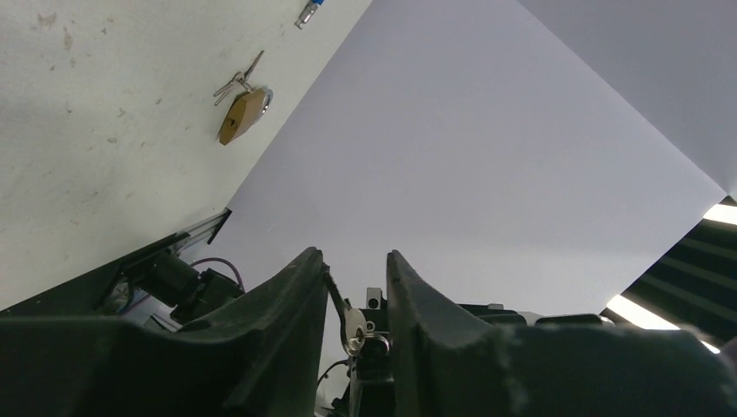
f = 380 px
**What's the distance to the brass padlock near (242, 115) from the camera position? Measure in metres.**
0.428 metres

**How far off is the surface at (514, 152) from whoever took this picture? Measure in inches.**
34.0 inches

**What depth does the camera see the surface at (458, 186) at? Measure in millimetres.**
864 millimetres

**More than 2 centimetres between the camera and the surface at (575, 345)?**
yes

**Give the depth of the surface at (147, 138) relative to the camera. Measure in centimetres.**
30.3 centimetres

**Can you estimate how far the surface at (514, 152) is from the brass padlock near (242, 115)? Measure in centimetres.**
65.0 centimetres

